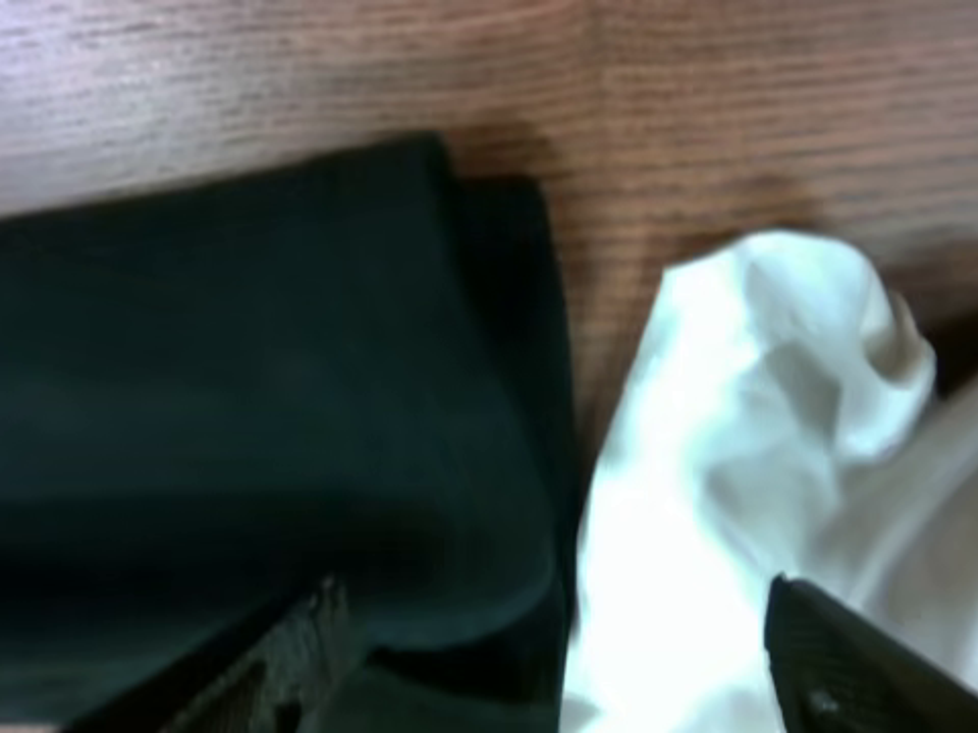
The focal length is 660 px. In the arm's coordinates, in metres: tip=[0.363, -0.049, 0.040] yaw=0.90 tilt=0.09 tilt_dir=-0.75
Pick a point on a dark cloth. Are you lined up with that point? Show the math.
Dark cloth: pixel (243, 377)
Where the gripper would land: (558, 430)
Error right in the picture ≈ -0.061 m
Error up in the picture ≈ 0.012 m
Picture right, in the arm's axes = (cos(yaw), sin(yaw)) = (cos(0.90), sin(0.90)) = (0.622, 0.783)
Picture up, in the arm's axes = (-sin(yaw), cos(yaw)) = (-0.783, 0.622)
Move = error right × picture right + error up × picture up = -0.061 × (0.622, 0.783) + 0.012 × (-0.783, 0.622) = (-0.047, -0.040) m
New position = tip + move = (0.363, -0.049) + (-0.047, -0.040) = (0.316, -0.089) m
Length of the move = √((-0.047)² + (-0.040)²) = 0.062 m
Lined up (within 0.02 m)? 0.062 ≥ 0.02, so no
